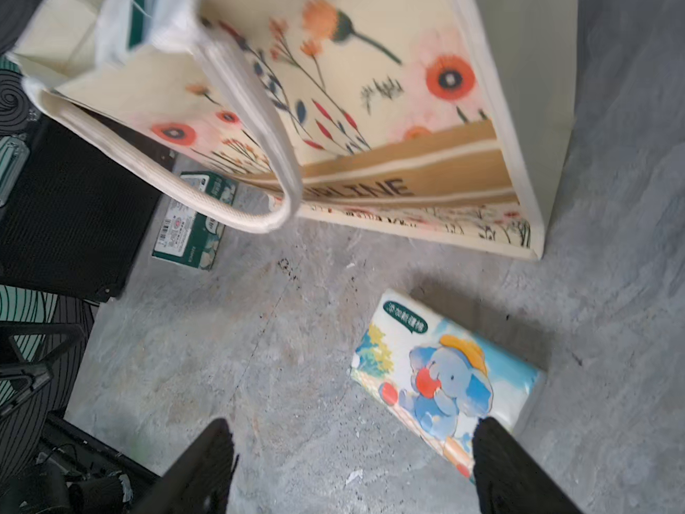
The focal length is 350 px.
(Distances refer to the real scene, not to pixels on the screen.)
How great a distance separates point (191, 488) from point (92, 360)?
742mm

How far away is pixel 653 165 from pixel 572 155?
0.061m

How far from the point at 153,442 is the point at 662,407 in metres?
0.585

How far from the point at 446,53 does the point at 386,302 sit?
23.7 cm

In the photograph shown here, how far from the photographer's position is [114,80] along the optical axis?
0.568 feet

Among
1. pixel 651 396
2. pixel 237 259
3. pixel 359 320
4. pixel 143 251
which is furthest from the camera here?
pixel 143 251

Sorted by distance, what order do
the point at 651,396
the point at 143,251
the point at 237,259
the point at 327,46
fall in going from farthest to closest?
the point at 143,251
the point at 237,259
the point at 651,396
the point at 327,46

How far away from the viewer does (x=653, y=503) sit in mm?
254

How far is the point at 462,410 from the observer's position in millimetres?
274

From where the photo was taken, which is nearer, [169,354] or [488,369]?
[488,369]

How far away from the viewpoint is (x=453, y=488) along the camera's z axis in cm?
31.8

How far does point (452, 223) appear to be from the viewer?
34.4cm

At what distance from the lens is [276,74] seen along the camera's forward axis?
15.2 centimetres

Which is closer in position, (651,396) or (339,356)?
(651,396)

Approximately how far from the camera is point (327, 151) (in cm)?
22.3

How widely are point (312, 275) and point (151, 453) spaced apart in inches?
13.41

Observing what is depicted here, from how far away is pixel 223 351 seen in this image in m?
0.498

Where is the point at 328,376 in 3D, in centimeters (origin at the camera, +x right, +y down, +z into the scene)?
(-1.5, 12.5, 40.5)

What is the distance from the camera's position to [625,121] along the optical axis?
317 mm

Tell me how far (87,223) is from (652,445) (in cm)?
77.3

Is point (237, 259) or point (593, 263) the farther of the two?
point (237, 259)

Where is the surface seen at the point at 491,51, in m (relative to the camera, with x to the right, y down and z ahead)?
(0.050, -0.065, 0.115)

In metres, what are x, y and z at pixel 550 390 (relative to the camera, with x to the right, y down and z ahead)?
(0.174, 0.103, 0.300)
